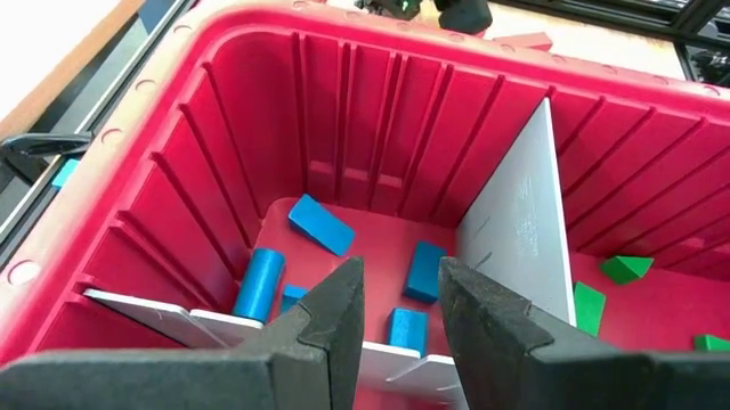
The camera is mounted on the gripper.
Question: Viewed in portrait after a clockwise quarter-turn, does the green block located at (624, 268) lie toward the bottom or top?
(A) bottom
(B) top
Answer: A

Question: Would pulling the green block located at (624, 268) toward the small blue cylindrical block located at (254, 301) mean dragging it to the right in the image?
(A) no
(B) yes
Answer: A

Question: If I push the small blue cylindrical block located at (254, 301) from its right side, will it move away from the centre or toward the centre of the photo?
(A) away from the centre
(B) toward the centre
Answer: A

